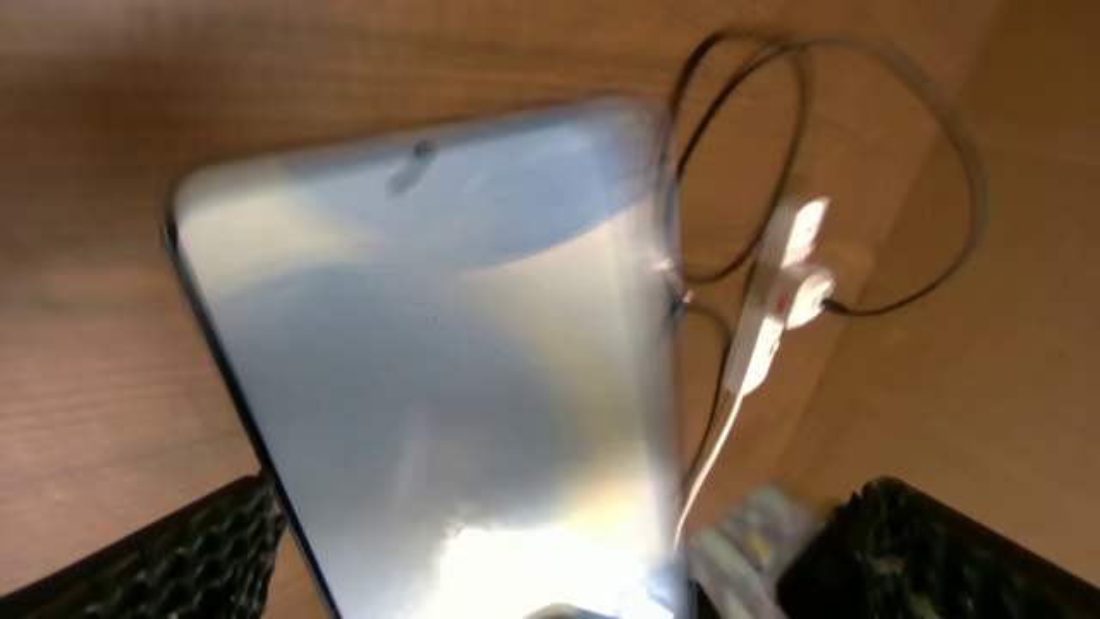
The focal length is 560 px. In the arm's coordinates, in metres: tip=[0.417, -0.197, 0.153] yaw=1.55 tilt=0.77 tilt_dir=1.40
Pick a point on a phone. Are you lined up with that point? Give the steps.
Phone: pixel (421, 269)
Spot straight below the gripper: (488, 456)
Error right in the image: about -0.003 m
Error up in the image: about 0.037 m
Image right, in the arm's axes = (cos(yaw), sin(yaw)) = (cos(1.55), sin(1.55)) = (0.021, 1.000)
Image up, in the arm's axes = (-sin(yaw), cos(yaw)) = (-1.000, 0.021)
Move = error right * image right + error up * image up = -0.003 * (0.021, 1.000) + 0.037 * (-1.000, 0.021) = (-0.037, -0.002) m
Goal = tip + move = (0.417, -0.197) + (-0.037, -0.002) = (0.380, -0.199) m
Length of the move = sqrt((-0.037)^2 + (-0.002)^2) = 0.037 m
Lined up (within 0.02 m)? 0.037 >= 0.02, so no
